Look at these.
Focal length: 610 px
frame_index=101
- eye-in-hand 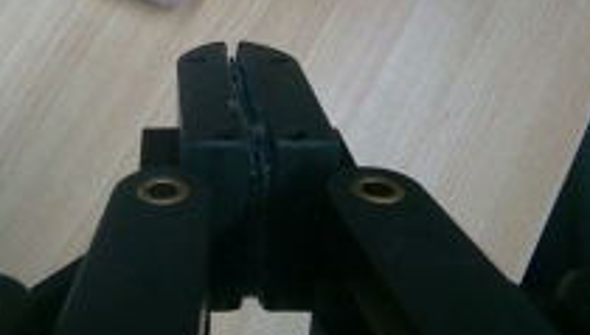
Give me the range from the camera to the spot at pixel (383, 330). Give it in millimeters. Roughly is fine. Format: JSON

{"estimate_mm": 66}

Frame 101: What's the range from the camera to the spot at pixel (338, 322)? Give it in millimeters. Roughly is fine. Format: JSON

{"estimate_mm": 82}

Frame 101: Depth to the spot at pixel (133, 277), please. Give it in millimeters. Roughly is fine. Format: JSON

{"estimate_mm": 62}

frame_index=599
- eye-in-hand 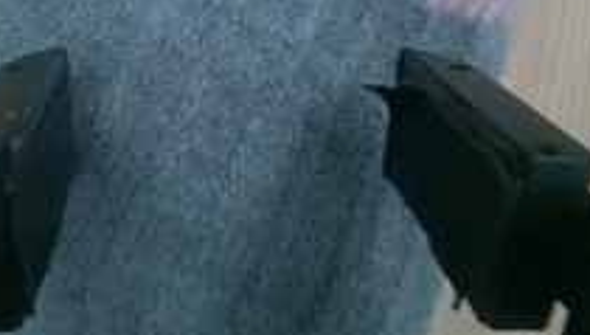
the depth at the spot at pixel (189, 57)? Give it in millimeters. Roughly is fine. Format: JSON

{"estimate_mm": 104}

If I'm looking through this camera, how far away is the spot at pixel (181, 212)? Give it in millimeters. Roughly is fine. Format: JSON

{"estimate_mm": 107}

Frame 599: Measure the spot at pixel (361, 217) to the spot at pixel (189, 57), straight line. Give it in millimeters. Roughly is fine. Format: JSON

{"estimate_mm": 43}

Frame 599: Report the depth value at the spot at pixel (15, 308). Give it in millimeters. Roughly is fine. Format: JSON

{"estimate_mm": 72}

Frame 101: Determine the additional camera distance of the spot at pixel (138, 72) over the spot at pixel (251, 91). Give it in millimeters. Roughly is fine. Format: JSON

{"estimate_mm": 99}

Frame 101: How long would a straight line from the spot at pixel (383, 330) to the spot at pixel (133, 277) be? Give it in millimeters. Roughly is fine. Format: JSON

{"estimate_mm": 26}

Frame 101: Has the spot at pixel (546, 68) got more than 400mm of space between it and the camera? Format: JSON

{"estimate": false}

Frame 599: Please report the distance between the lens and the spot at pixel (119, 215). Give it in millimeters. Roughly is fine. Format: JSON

{"estimate_mm": 105}

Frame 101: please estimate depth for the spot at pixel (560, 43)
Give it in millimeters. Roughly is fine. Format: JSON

{"estimate_mm": 262}

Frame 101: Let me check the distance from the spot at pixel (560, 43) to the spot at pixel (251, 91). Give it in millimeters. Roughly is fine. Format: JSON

{"estimate_mm": 197}

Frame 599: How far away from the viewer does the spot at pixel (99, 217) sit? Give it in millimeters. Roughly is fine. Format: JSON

{"estimate_mm": 104}

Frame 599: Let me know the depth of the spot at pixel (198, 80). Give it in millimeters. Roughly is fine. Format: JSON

{"estimate_mm": 105}

